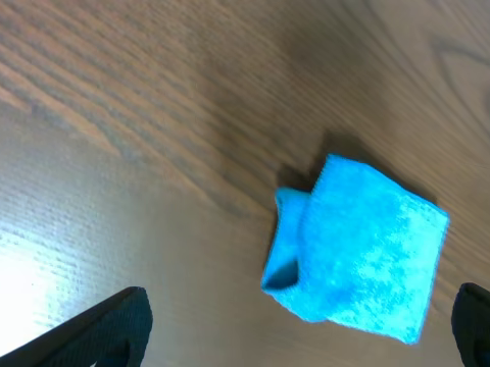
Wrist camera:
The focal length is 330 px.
How far are the pincers' tips from the cloth at (352, 263)?
A. 7.4 inches
B. 4.2 inches
A
